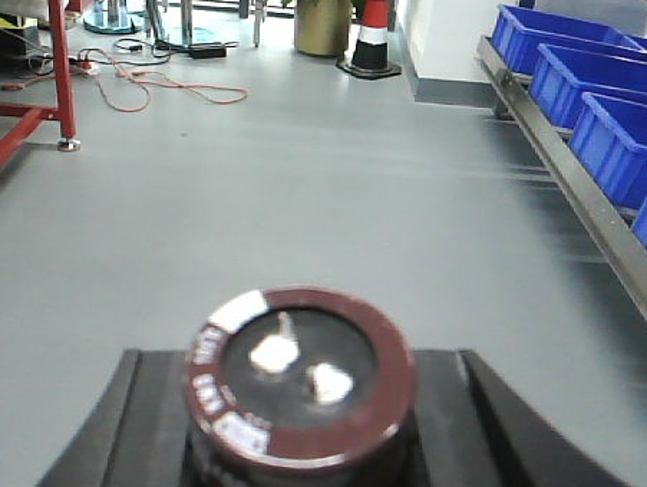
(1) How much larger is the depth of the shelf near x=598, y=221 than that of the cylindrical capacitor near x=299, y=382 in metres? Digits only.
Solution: 1.57
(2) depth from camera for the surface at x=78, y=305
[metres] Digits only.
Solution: 1.79
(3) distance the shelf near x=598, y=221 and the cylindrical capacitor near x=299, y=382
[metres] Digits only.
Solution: 1.69
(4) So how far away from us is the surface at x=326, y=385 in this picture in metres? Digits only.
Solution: 0.10
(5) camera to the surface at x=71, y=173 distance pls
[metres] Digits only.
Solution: 2.38
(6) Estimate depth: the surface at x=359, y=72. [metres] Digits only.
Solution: 3.41
